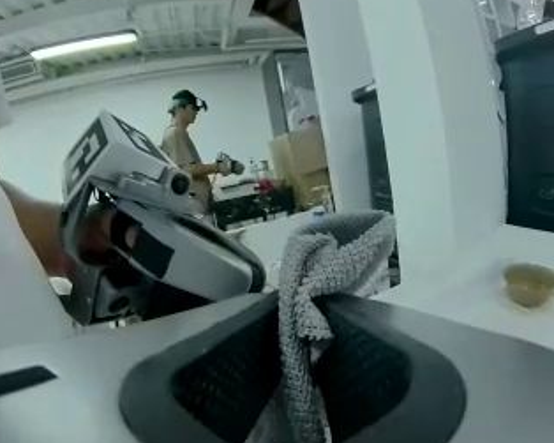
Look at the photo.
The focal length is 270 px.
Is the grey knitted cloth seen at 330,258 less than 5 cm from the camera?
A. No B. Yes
A. No
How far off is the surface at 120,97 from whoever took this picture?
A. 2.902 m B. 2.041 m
A. 2.902 m
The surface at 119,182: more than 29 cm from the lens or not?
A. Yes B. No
B. No
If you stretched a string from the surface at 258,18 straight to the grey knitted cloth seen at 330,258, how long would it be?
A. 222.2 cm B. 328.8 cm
B. 328.8 cm
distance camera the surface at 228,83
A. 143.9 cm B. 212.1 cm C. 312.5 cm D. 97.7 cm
C. 312.5 cm
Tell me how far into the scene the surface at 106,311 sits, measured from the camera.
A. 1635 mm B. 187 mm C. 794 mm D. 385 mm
B. 187 mm
